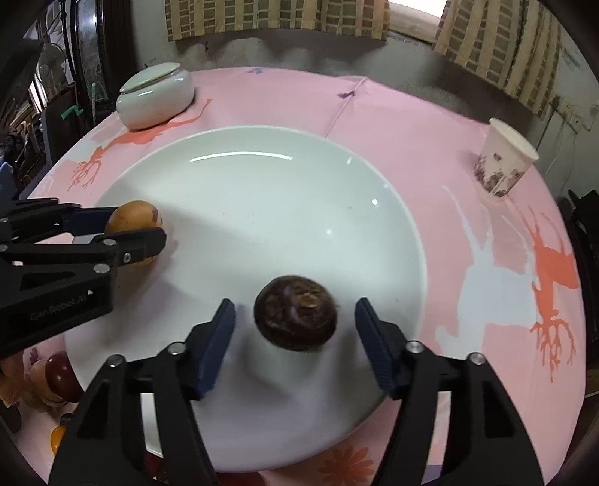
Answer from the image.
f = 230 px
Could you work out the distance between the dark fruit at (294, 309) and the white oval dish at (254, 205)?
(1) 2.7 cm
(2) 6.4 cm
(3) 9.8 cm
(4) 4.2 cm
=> 3
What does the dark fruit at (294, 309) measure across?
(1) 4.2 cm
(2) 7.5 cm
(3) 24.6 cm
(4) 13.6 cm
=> 1
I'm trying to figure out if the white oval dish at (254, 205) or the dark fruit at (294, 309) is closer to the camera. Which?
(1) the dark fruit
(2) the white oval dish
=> 1
